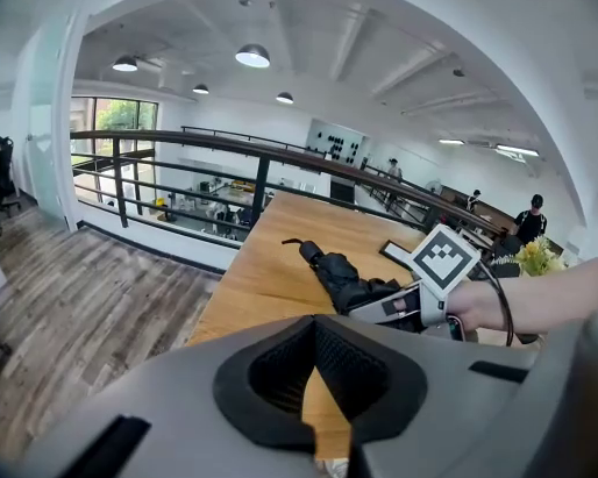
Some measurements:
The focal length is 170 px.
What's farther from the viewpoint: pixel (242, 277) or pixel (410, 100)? Probably pixel (410, 100).
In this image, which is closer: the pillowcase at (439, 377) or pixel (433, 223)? I don't see the pillowcase anywhere in the frame.
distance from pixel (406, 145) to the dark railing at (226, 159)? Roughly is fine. ~24 ft
